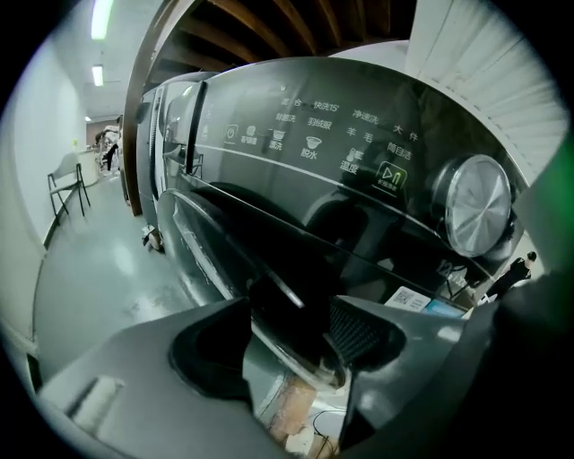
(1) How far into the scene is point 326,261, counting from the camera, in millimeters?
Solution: Roughly 106 mm from the viewpoint.
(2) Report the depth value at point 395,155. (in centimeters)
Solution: About 6.2 cm.
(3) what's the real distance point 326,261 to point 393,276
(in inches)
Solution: It comes to 2.1 in.
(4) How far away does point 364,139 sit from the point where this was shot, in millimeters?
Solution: The depth is 66 mm.
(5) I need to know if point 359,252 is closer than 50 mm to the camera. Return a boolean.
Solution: false
